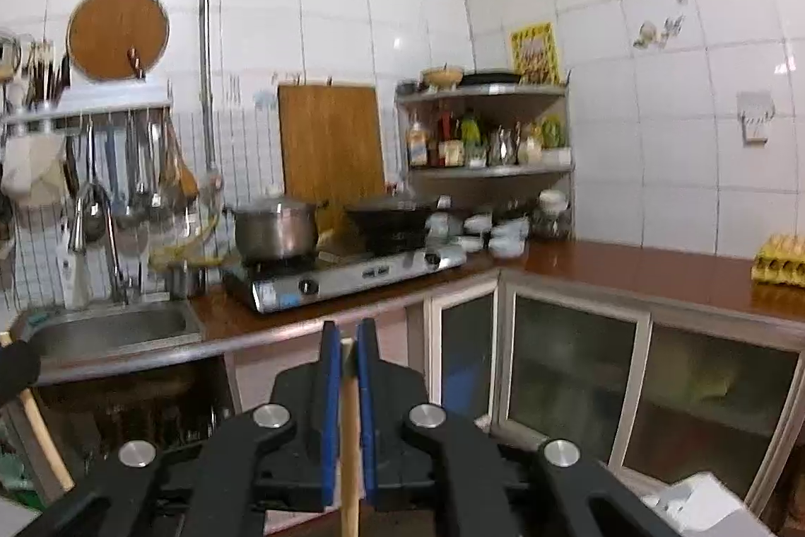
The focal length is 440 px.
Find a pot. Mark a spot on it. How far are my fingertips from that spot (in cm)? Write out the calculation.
Where the fingertips would meet: at (349, 338), depth: about 12.9 cm
Pot: at (271, 227), depth: about 120.3 cm
Ahead = object depth - fingertip depth = 120.3 - 12.9 = 107.4 cm
Right of the fingertips: about -20.7 cm
Down from the fingertips: about -1.0 cm
Total distance = sqrt(ahead^2 + right^2 + down^2) = sqrt(107.4^2 + (-20.7)^2 + (-1.0)^2) = 109.4 cm
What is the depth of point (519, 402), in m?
1.39
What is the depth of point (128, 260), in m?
1.31
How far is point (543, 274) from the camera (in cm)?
126.3
